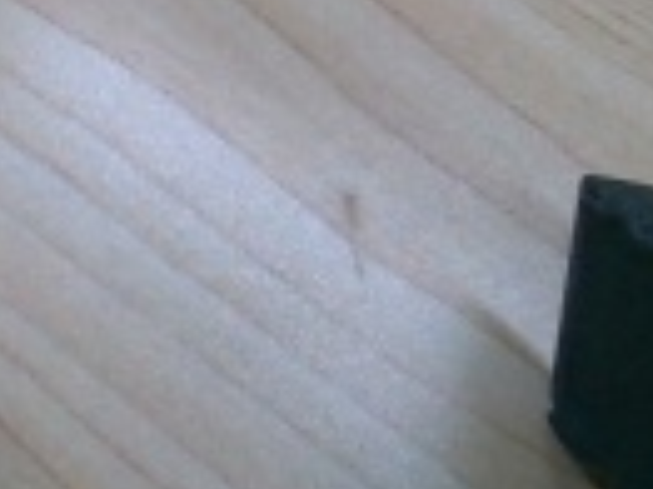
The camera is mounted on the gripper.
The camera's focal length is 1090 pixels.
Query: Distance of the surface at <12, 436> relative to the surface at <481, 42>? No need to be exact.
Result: 69 mm
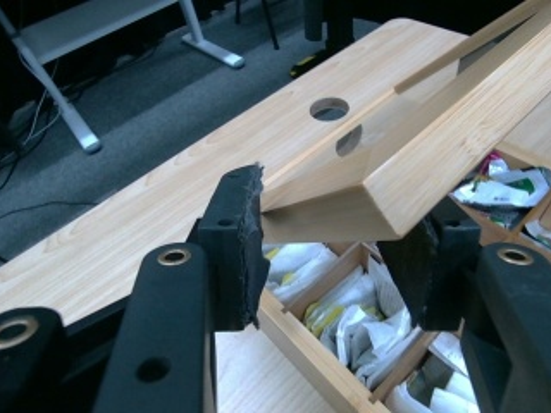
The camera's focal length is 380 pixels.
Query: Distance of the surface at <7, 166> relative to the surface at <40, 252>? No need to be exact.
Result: 1564 mm
